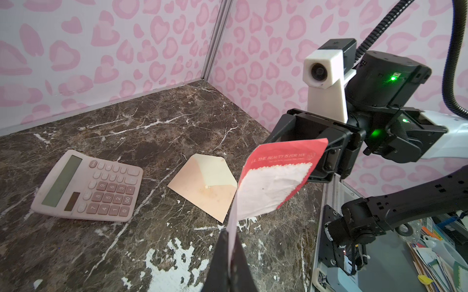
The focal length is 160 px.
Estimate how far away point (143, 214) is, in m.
0.347
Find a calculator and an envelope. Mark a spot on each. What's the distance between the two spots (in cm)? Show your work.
Calculator: pixel (90, 187), depth ≈ 31.8 cm
Envelope: pixel (203, 181), depth ≈ 44.9 cm
Offset in the image plane ≈ 20.2 cm
Depth offset = 44.9 - 31.8 = 13.1 cm
Total distance = √(offset in the image plane² + depth offset²) = √(20.2² + 13.1²) = 24.1 cm
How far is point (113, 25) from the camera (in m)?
0.416
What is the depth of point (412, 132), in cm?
23.2
